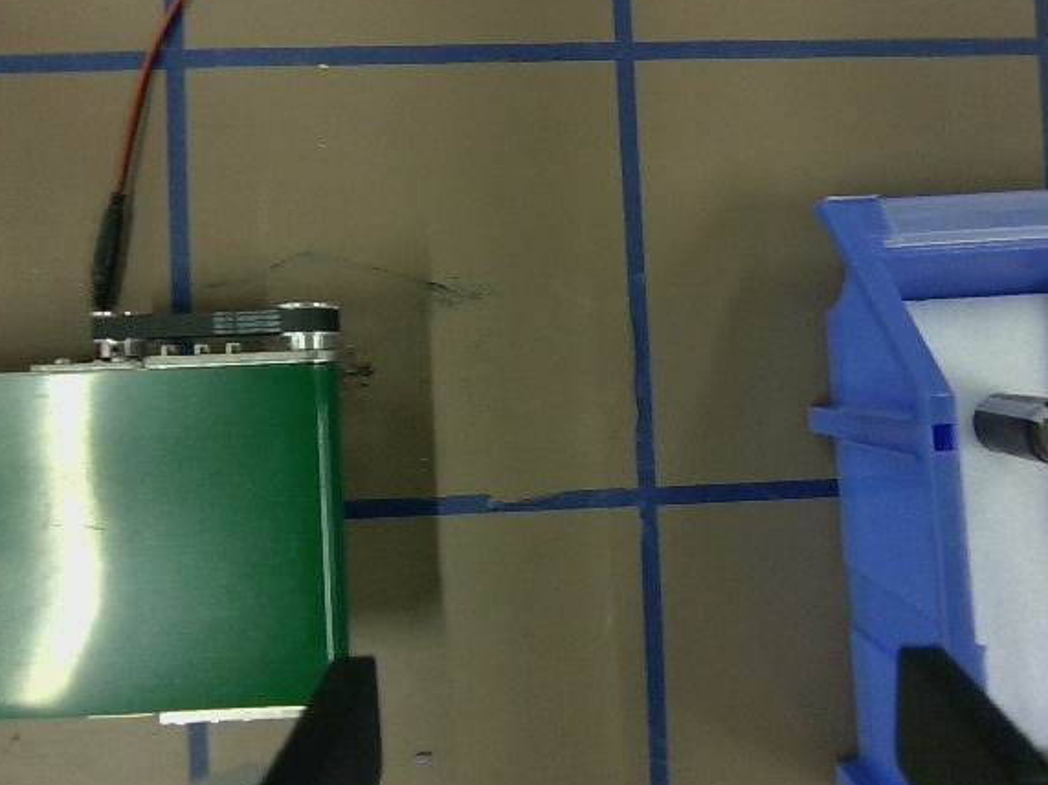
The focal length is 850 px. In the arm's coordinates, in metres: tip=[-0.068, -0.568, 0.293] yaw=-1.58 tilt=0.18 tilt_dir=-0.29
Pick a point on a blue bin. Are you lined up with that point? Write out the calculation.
Blue bin: at (876, 466)
Going straight down, the gripper lands at: (566, 508)
Error right in the picture ≈ 0.142 m
Error up in the picture ≈ 0.023 m
Picture right, in the arm's axes = (cos(yaw), sin(yaw)) = (cos(-1.58), sin(-1.58)) = (-0.009, -1.000)
Picture up, in the arm's axes = (-sin(yaw), cos(yaw)) = (1.000, -0.009)
Move = error right × picture right + error up × picture up = 0.142 × (-0.009, -1.000) + 0.023 × (1.000, -0.009) = (0.022, -0.142) m
New position = tip + move = (-0.068, -0.568) + (0.022, -0.142) = (-0.046, -0.710) m
Length of the move = √(0.022² + (-0.142)²) = 0.144 m
Lined up (within 0.02 m)? 0.144 ≥ 0.02, so no
